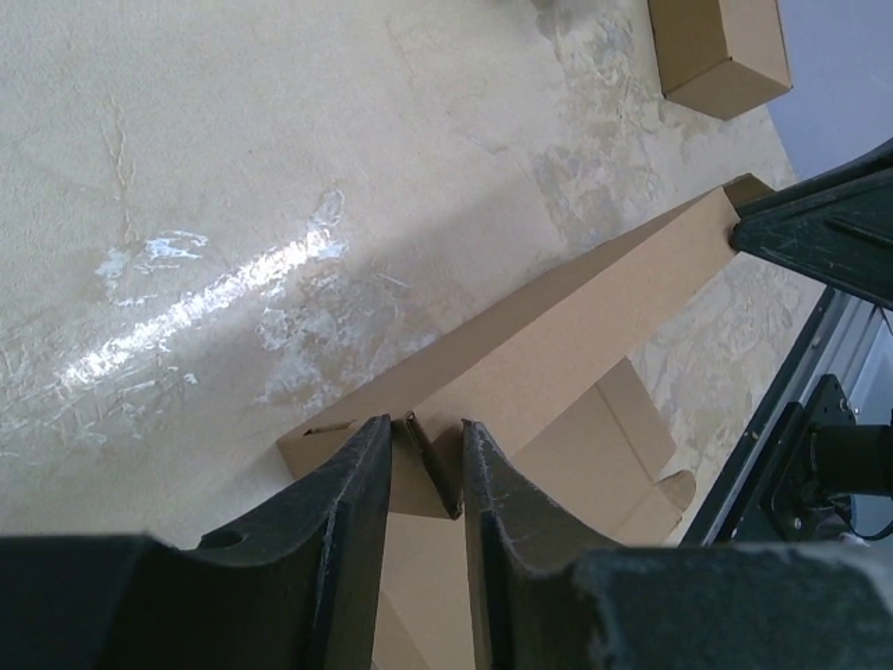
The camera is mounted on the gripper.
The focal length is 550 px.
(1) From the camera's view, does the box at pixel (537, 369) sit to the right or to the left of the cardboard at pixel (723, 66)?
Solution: left
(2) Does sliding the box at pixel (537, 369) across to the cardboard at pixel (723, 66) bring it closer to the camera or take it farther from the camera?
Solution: farther
